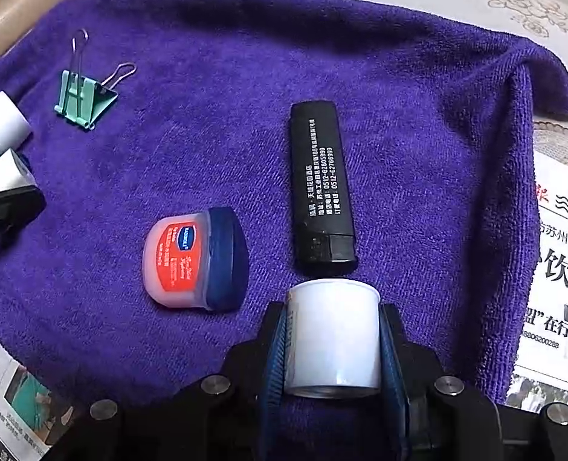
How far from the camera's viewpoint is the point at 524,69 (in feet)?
0.440

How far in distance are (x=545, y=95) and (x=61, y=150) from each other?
0.269 m

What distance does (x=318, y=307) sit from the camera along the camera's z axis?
0.342 feet

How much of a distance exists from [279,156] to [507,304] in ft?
0.359

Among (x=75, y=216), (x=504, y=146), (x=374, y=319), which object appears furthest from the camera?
(x=75, y=216)

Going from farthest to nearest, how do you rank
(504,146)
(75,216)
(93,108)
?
(93,108)
(75,216)
(504,146)

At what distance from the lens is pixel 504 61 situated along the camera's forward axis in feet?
0.455

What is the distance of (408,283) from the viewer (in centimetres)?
13.0

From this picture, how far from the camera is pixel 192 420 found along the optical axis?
0.068 m

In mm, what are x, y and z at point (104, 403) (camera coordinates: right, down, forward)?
(-42, 39, 71)

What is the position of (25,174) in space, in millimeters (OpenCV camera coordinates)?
(-136, -27, 158)

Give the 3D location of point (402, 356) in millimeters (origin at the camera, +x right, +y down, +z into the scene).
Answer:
(29, 32, 87)

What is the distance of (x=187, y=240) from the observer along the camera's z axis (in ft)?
0.411

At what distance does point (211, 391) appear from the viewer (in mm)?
76

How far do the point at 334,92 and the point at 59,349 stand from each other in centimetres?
17.4

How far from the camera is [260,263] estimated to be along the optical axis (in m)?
0.139

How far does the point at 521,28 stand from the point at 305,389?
28.8cm

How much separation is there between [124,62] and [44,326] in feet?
0.552

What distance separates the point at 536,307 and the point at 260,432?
0.120m

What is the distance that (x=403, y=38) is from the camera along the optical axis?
16.5 cm

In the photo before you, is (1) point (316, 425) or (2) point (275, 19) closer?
(1) point (316, 425)
